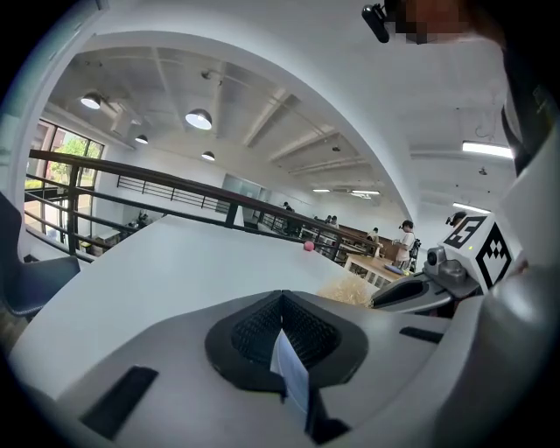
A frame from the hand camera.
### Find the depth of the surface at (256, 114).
11.1ft.

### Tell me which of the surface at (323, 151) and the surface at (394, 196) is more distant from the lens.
The surface at (323, 151).

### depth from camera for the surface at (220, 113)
11.4ft.

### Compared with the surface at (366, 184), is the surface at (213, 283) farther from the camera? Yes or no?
No.

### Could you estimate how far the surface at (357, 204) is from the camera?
18.5ft.

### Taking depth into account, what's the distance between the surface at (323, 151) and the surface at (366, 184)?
7.3ft.

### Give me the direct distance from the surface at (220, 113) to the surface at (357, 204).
21.9ft.

